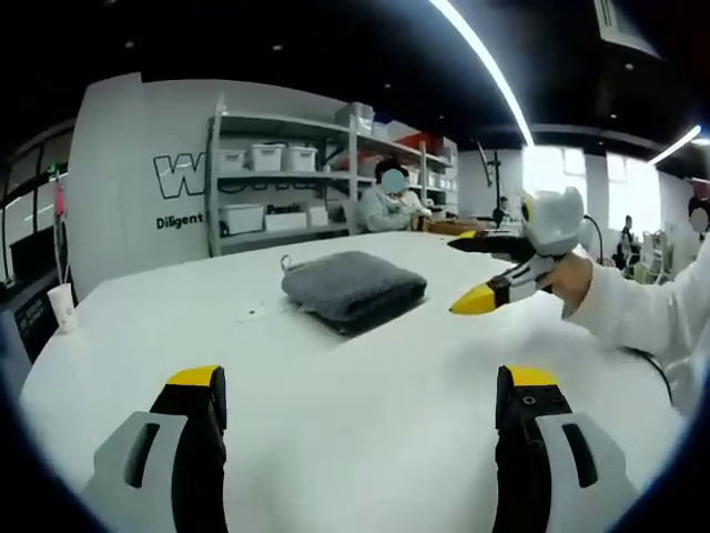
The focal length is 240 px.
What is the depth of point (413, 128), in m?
4.283
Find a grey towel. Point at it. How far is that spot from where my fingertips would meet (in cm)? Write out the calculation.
Where the fingertips would meet: pixel (354, 356), depth ≈ 12.4 cm
Grey towel: pixel (356, 291), depth ≈ 29.0 cm
Ahead = object depth - fingertip depth = 29.0 - 12.4 = 16.6 cm
Right of the fingertips ≈ 0.0 cm
Down from the fingertips ≈ -1.9 cm
Straight-line distance = sqrt(ahead^2 + right^2 + down^2) = sqrt(16.6^2 + 0.0^2 + (-1.9)^2) = 16.7 cm
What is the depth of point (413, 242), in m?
0.994
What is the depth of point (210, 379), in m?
0.086
